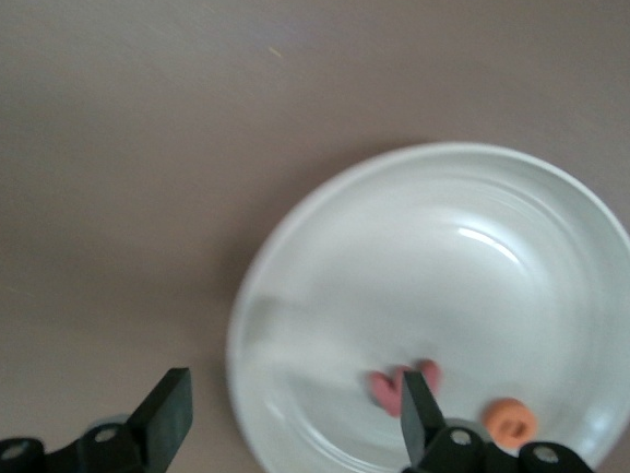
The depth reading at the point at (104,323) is 0.21m.
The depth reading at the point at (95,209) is 0.20m.
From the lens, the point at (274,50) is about 0.19m away.
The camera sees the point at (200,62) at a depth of 0.19m.
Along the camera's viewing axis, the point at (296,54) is 0.19m out.
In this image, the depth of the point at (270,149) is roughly 0.20m.
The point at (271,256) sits 0.19m from the camera.
